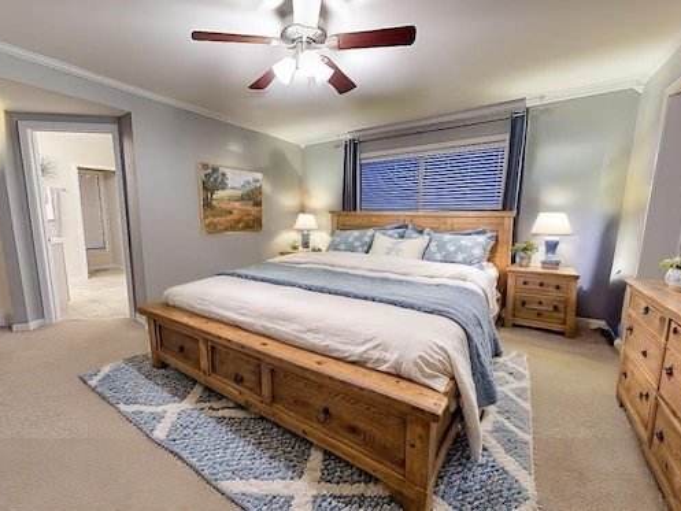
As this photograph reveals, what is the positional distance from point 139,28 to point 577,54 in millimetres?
3221

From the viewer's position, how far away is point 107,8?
169cm

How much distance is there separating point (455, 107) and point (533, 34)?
4.44 feet

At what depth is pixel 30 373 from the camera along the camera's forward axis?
212 centimetres

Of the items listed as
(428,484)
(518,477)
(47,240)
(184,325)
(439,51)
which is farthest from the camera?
(47,240)

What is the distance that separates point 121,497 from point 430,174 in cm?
411

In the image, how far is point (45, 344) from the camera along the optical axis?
2602mm

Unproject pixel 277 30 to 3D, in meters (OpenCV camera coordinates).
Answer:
(-0.44, -1.52, 2.05)

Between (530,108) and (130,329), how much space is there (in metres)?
4.88

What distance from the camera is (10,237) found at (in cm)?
277

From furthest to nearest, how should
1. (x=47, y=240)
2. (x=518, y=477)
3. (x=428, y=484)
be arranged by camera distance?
(x=47, y=240) > (x=518, y=477) > (x=428, y=484)

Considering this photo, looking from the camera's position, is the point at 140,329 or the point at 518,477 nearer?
the point at 518,477

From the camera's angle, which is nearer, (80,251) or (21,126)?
(21,126)

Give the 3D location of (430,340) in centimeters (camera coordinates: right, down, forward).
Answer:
(38, 37, 140)

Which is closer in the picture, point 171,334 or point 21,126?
point 171,334

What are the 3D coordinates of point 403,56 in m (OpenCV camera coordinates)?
(0.47, -1.55, 2.47)

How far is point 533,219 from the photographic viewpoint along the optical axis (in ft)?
11.9

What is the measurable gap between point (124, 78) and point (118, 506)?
318 centimetres

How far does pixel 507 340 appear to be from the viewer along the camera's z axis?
314cm

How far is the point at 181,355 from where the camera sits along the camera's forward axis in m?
2.11

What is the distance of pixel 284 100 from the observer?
10.7 ft

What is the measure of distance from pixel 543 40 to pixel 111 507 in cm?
372

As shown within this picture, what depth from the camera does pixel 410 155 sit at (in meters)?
4.20
